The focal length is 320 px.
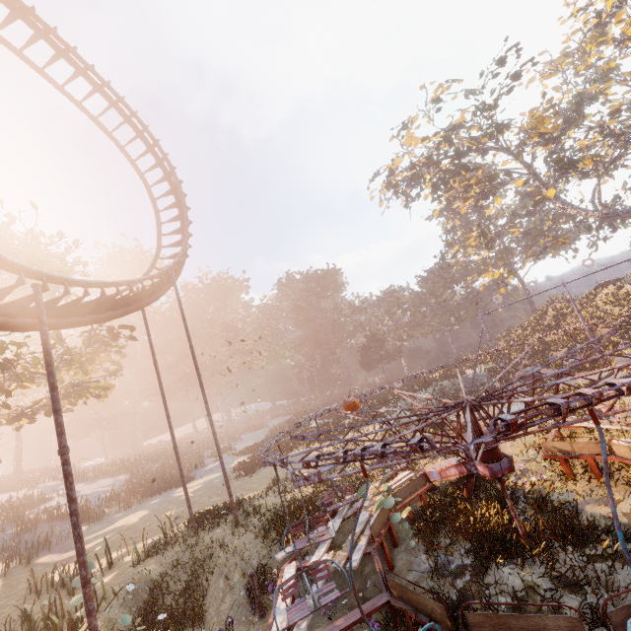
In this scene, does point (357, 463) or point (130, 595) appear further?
point (357, 463)

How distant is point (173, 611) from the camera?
9.76 m

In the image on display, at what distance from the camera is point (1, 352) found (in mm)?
14562

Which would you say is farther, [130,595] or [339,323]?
[339,323]

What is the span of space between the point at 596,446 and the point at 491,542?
4.05m

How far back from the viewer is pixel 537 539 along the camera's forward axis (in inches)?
270

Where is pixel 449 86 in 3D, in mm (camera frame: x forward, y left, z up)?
(26094, -11049, 18959)

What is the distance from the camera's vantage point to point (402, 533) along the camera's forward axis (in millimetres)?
9367

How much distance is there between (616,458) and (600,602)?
12.7 ft

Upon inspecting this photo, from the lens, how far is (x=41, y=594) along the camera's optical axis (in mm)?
13195

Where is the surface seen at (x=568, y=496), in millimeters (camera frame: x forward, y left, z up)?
(8258, -6619, -4735)

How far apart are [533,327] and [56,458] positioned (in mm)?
91583

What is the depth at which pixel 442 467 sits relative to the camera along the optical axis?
1131cm

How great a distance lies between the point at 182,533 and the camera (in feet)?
45.1

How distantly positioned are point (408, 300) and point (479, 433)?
62.0 meters

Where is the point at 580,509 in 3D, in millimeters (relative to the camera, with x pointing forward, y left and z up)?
(7777, -6526, -4776)

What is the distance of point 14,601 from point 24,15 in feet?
80.1

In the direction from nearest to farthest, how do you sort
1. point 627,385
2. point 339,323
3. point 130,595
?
point 627,385 < point 130,595 < point 339,323

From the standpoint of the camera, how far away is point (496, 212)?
2373 inches

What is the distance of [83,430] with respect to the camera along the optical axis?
51.4 metres

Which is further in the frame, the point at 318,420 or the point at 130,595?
the point at 318,420

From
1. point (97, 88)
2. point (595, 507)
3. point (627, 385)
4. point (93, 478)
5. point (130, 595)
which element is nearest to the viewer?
point (627, 385)

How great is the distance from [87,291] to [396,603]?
10.9 metres
